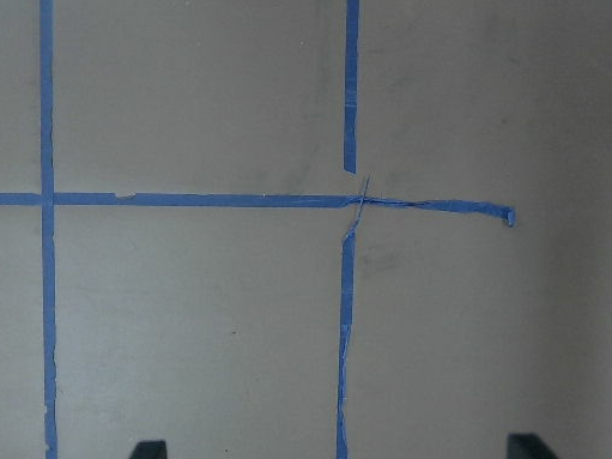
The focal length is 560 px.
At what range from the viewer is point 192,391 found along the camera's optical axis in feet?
1.50

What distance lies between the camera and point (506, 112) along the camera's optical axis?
45.6 cm

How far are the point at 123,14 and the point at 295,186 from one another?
0.626 feet

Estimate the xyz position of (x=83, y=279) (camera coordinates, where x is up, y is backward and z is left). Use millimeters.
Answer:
(-41, -450, 183)

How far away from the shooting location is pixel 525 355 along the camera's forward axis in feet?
1.53

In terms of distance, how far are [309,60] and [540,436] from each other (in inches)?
14.50

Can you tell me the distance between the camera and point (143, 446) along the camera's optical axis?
0.14 meters

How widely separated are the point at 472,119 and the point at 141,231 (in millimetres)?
283

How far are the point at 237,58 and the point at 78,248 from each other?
201 mm

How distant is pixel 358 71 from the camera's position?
1.477 feet

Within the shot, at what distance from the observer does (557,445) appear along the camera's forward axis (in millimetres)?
471

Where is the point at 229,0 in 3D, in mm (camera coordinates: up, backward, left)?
(180, -444, 61)

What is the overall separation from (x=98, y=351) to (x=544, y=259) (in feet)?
1.24

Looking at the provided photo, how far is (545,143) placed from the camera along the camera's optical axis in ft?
1.50

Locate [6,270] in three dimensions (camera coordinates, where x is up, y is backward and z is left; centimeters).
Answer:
(-3.3, -44.7, 24.5)

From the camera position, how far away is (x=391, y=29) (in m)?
0.45

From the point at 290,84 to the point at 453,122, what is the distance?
135mm

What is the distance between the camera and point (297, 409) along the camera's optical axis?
46.2cm
